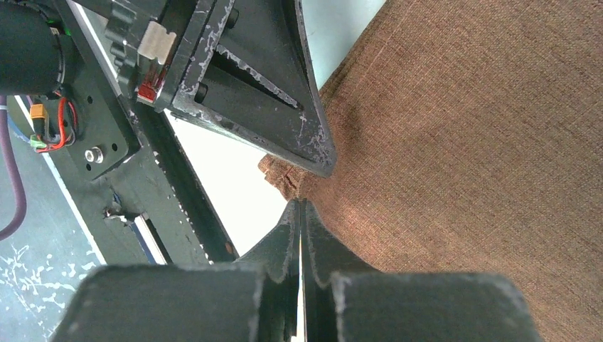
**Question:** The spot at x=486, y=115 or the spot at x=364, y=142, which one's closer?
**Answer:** the spot at x=486, y=115

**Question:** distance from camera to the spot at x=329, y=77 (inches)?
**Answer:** 6.7 inches

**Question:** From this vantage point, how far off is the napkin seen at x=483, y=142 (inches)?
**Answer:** 5.8 inches

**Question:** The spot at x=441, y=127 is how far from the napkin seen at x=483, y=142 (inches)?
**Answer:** 0.8 inches

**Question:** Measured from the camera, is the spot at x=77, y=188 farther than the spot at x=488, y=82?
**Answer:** yep

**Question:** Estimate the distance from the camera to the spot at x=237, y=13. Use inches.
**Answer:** 4.5 inches

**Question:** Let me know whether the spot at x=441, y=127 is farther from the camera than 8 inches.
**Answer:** nope

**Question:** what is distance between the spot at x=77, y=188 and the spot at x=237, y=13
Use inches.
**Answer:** 9.9 inches

